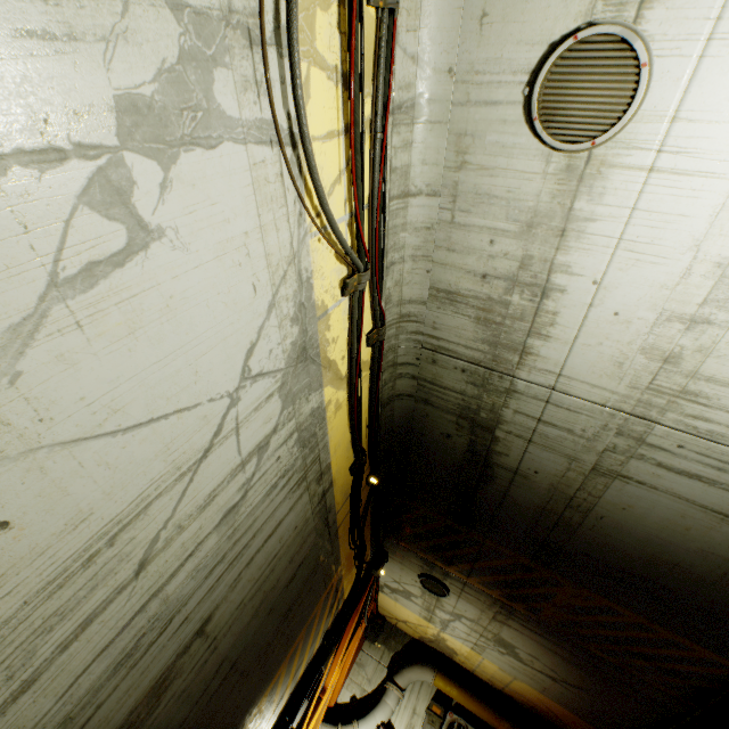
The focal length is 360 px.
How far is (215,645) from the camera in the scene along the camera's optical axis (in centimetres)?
360

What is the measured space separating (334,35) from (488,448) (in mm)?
5178

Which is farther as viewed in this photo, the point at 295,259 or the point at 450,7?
the point at 450,7

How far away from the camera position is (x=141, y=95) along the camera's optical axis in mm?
1554

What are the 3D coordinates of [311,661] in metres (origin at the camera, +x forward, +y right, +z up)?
(6.93, -1.01, -5.64)

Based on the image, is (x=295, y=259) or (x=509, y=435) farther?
(x=509, y=435)

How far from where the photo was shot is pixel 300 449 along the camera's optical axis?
151 inches

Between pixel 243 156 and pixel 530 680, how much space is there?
13.2m

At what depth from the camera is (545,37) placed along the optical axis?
2.84m

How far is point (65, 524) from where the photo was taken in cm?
186

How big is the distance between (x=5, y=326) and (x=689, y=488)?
20.4 feet

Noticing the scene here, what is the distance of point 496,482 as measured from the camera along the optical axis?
5.97 metres

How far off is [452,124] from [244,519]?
4.18m

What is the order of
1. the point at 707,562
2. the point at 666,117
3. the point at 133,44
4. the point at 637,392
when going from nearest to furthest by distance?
1. the point at 133,44
2. the point at 666,117
3. the point at 637,392
4. the point at 707,562

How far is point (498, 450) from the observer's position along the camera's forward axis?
555cm

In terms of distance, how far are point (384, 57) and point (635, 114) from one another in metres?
1.98

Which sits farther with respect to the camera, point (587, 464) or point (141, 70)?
point (587, 464)

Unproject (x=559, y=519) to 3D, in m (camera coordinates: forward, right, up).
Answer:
(5.71, 3.06, -2.44)

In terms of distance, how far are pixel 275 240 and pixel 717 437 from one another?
190 inches

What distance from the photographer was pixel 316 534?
504 centimetres

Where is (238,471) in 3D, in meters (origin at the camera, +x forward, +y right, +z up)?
(3.01, -1.04, -0.88)

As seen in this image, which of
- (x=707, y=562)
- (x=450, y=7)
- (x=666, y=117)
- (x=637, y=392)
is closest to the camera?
(x=666, y=117)

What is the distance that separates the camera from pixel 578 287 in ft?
12.2
